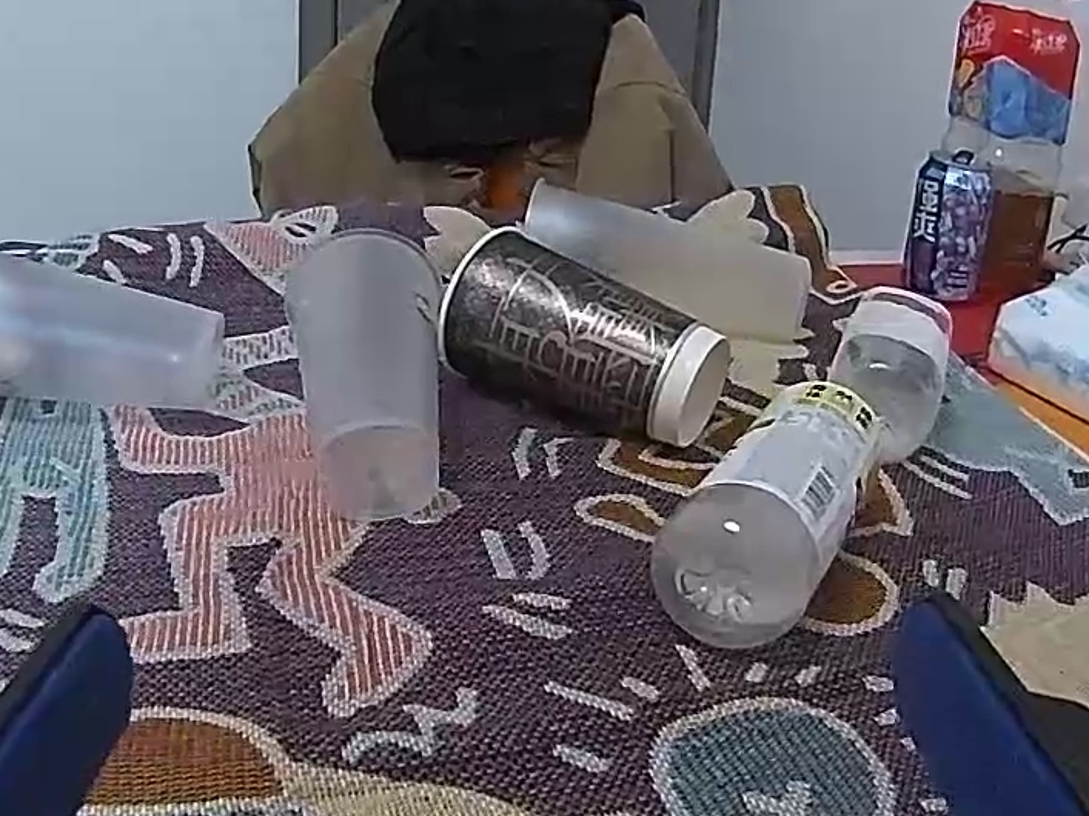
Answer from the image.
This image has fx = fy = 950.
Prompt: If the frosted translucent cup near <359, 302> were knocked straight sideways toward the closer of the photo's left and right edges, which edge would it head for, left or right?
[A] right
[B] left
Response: B

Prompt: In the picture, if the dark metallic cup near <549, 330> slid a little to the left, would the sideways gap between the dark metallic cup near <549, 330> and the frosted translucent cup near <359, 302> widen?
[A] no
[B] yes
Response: A

